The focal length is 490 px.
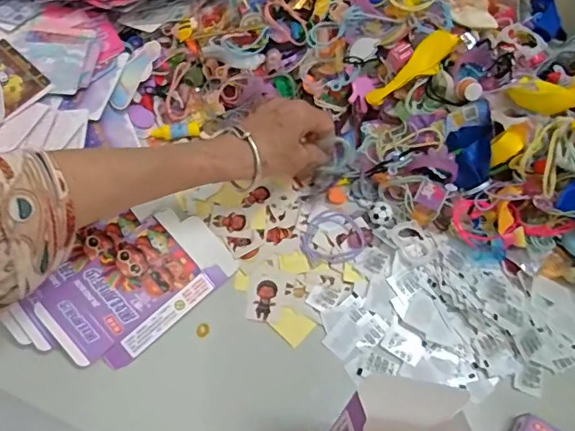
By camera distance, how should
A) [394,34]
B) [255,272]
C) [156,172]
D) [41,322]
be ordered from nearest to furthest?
[156,172], [41,322], [255,272], [394,34]

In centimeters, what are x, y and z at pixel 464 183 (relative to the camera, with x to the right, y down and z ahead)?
(16.5, -3.0, 45.2)

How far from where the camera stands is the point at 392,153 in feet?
1.51

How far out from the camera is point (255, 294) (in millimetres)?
423

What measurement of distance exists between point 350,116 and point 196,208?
0.18 meters

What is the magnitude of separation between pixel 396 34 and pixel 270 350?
325 millimetres

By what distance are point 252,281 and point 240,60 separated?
0.771 ft

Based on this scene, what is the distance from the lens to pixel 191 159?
35.2 centimetres

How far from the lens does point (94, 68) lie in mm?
518

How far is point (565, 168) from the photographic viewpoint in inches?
16.80

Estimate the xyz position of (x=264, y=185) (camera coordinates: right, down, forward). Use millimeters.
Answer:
(-22, -29, 469)

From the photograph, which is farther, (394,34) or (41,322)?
(394,34)

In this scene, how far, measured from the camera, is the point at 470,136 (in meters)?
0.45

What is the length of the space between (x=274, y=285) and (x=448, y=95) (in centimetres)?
24.3

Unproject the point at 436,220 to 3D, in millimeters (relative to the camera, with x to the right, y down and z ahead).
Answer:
(142, 4, 462)

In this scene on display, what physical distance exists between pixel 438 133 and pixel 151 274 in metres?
0.29

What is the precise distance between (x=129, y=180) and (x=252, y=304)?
154 mm

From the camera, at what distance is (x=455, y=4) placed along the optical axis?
0.51 meters

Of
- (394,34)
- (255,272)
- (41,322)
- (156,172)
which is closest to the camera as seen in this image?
(156,172)

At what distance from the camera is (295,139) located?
1.301 feet

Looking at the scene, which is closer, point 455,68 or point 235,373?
point 235,373

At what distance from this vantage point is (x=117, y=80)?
518 millimetres
